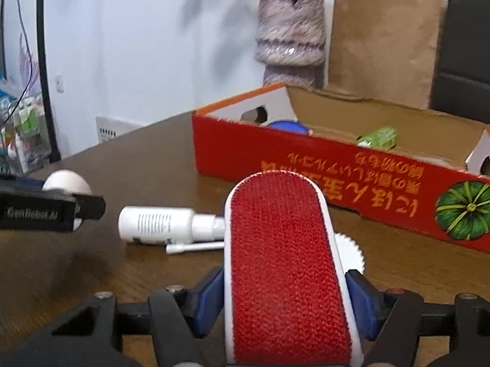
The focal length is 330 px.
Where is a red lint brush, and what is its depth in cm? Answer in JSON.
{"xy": [289, 311], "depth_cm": 11.2}
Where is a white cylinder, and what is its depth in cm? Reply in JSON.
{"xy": [151, 225], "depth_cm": 23.4}
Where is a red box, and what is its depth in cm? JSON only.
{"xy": [426, 186], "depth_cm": 25.7}
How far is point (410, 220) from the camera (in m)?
0.279
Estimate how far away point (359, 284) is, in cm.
11.5
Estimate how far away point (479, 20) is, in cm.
37.4
